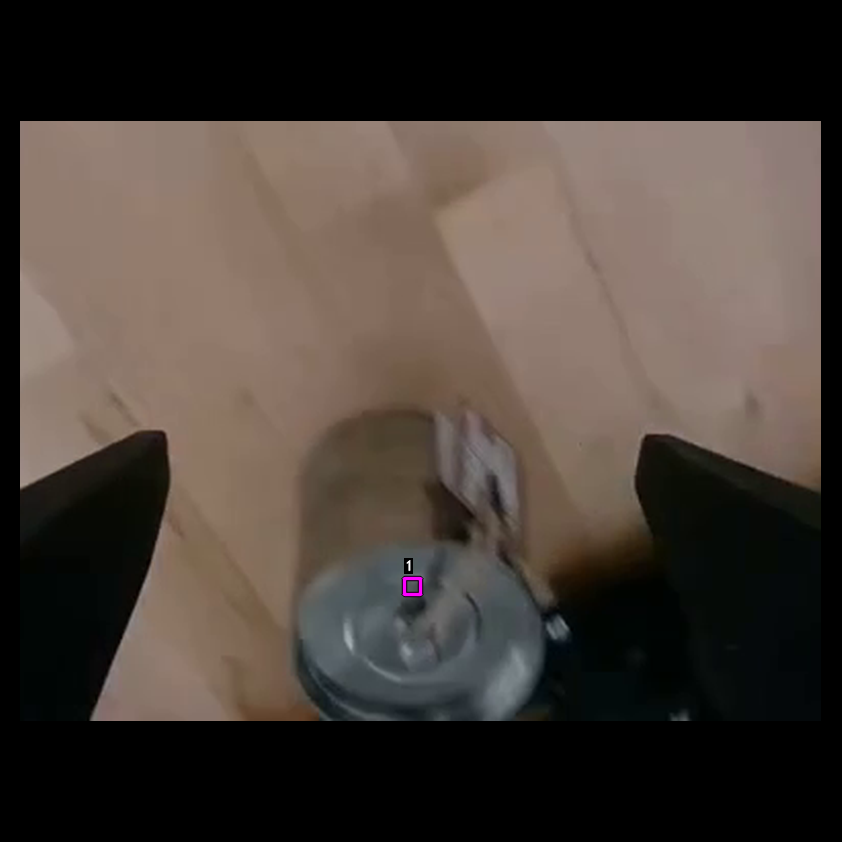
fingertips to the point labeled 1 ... 3.8 in
